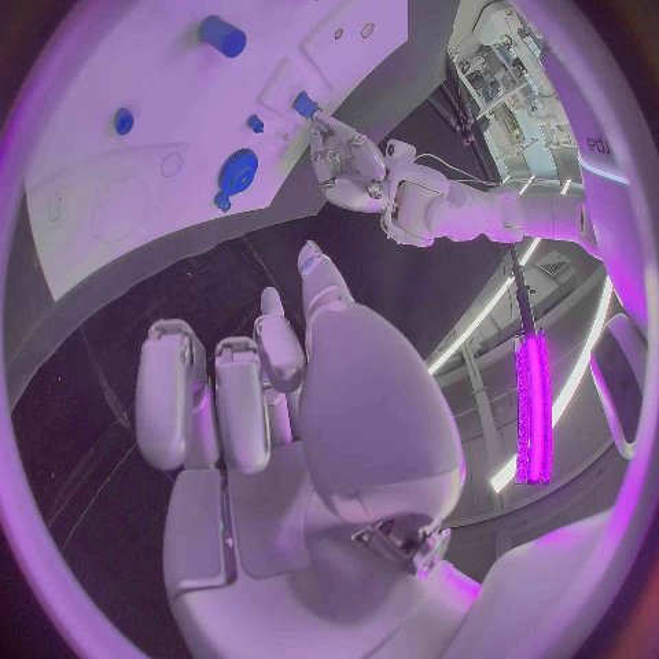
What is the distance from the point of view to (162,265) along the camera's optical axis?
0.219 m

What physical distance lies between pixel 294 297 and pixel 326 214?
15.62 inches

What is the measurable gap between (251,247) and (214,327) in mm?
410

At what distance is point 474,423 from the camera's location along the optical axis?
1887mm

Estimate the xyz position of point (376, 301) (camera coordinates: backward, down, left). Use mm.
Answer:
(-1016, -128, -303)

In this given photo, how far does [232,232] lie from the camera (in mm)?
345

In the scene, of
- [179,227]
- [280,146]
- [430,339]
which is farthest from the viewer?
[430,339]

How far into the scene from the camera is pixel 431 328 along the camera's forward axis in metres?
1.072

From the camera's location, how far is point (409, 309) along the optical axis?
1.029 meters

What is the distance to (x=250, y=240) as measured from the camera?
903 millimetres

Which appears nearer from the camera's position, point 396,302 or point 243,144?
point 243,144

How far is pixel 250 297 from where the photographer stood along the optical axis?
2.824ft

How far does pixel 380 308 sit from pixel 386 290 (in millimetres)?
93

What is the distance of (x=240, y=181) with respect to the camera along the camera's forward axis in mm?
209

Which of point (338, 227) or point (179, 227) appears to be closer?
point (179, 227)

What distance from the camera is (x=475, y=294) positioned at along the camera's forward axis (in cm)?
92.5

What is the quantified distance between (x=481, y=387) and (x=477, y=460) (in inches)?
30.34

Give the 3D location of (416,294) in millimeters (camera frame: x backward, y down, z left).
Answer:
(-983, -162, -539)

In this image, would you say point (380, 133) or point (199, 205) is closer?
point (199, 205)

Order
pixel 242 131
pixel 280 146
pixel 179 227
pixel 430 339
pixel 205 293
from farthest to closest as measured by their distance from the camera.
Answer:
pixel 430 339
pixel 205 293
pixel 280 146
pixel 179 227
pixel 242 131

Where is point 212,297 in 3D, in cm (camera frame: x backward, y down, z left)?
(-72.4, -11.4, 48.5)

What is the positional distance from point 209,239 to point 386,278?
33.92 inches

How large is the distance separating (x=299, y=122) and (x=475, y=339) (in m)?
3.204
